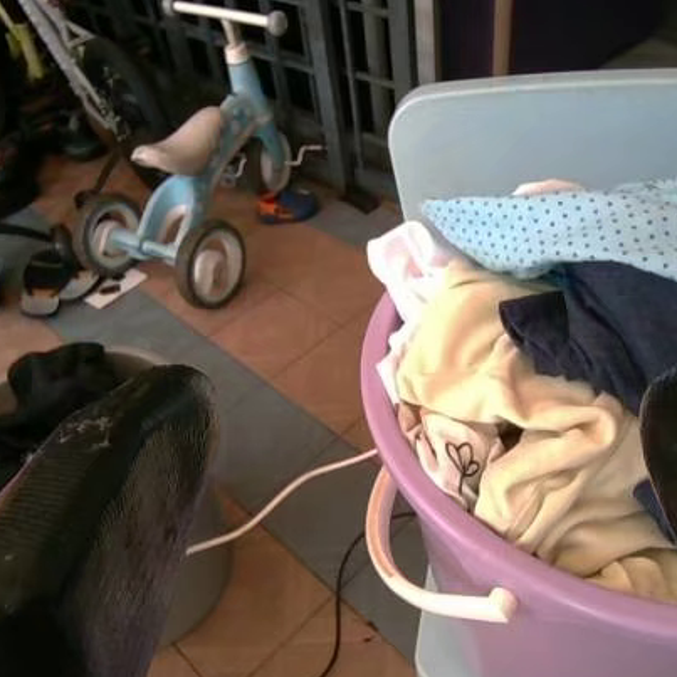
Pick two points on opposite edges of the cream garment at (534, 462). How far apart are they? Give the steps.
Actual span ~ 8.2 cm
Edges: (474, 509), (615, 401)
Span in pixels = sqrt((615 - 474)**2 + (509 - 401)**2) = 178 px
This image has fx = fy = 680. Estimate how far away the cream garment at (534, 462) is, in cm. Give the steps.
Distance from the camera = focal length * actual span / span in pixels = 680 * 8.2 / 178 = 31.3 cm
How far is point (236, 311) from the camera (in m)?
1.32
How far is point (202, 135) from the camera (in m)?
1.31
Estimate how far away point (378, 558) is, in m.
0.40
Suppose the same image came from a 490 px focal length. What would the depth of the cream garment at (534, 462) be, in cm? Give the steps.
Distance from the camera = focal length * actual span / span in pixels = 490 * 8.2 / 178 = 22.6 cm
